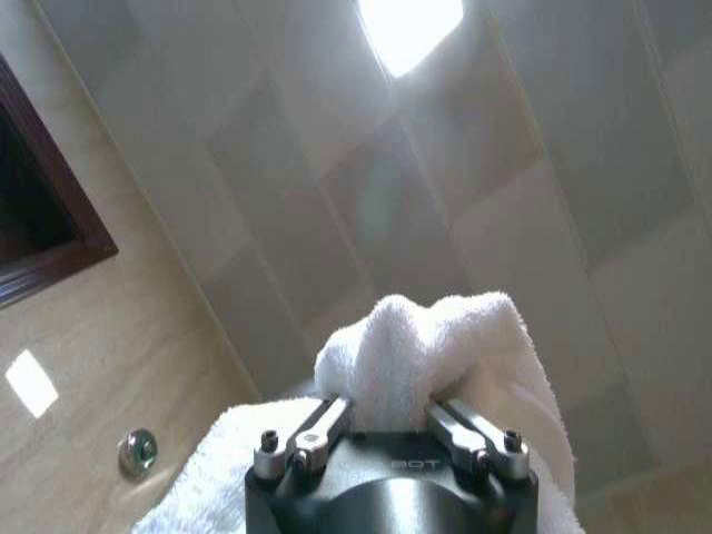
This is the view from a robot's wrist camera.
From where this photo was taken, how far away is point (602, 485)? 125.1cm.
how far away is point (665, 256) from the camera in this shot 105.0cm.
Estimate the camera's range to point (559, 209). 106.1cm.
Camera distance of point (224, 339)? 134.2cm.
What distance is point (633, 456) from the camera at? 120.6cm.
